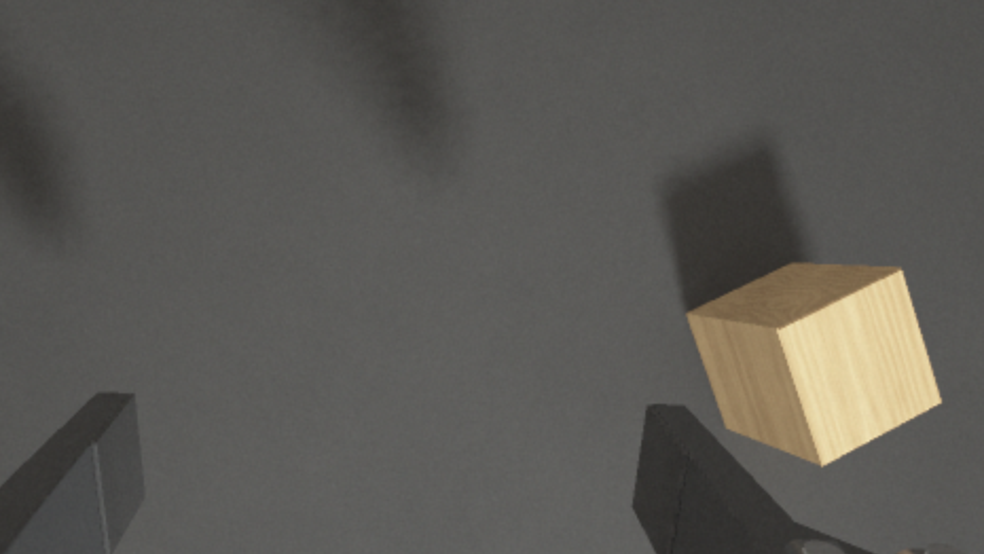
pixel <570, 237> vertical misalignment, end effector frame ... Up: 2 centimeters.
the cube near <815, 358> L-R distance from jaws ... Right: 11 centimeters.
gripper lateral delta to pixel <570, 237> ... Right: 5 centimeters.
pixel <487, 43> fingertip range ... 12 centimeters.
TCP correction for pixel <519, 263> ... Right: 4 centimeters / up: 1 centimeter.
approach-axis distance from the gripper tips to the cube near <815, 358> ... 5 centimeters.
